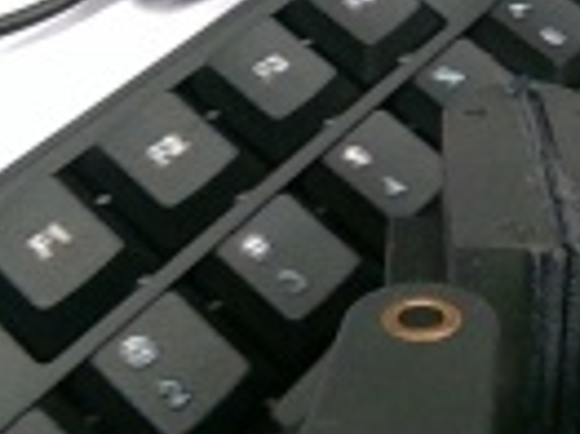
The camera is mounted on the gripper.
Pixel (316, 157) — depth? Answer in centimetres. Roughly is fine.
~13 cm.
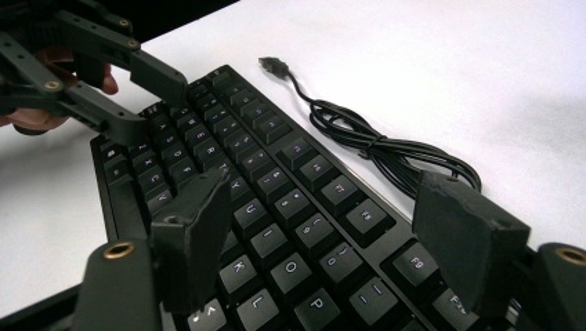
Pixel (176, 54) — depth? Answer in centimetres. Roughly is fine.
~34 cm.
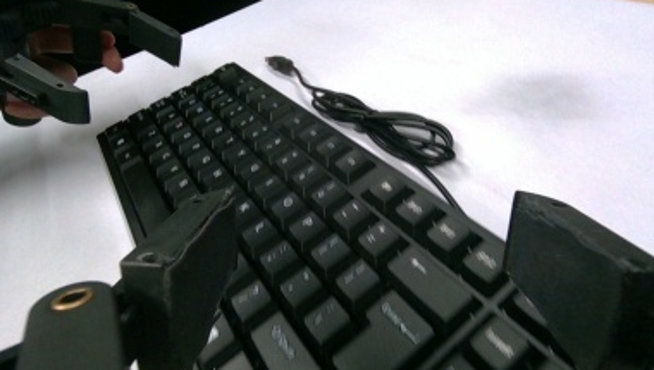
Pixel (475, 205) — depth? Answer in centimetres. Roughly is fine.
~19 cm.
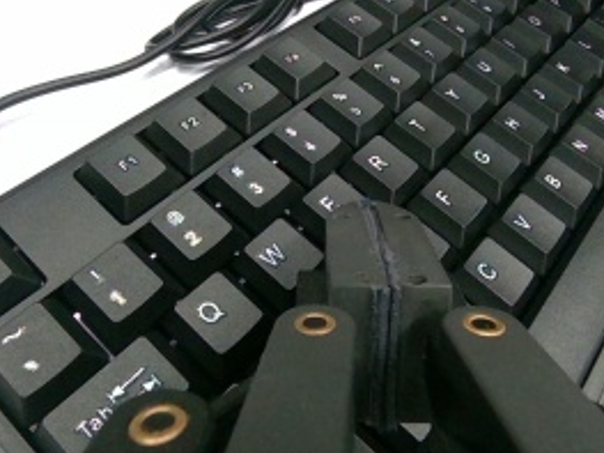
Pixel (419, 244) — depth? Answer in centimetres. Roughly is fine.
~8 cm.
